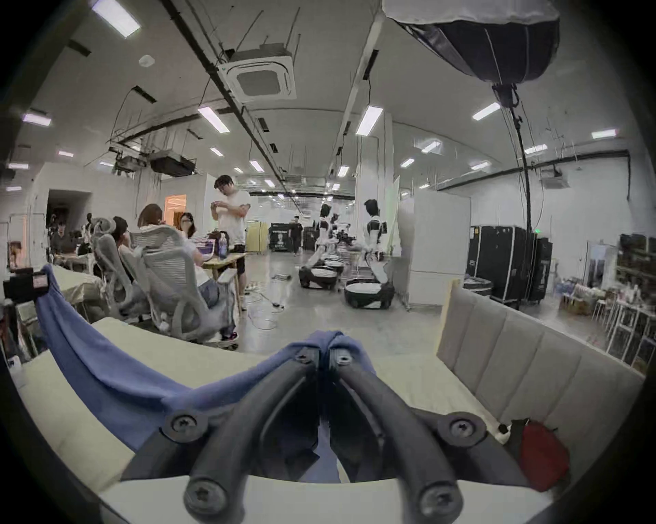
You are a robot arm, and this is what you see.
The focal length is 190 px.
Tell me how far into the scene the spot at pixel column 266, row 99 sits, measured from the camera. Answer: 231 cm or so.
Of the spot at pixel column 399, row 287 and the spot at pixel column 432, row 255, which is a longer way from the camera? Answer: That would be the spot at pixel column 399, row 287.
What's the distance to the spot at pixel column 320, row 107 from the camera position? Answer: Somewhere near 467 cm.
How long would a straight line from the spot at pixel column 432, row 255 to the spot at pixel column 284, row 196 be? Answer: The distance is about 642 cm.
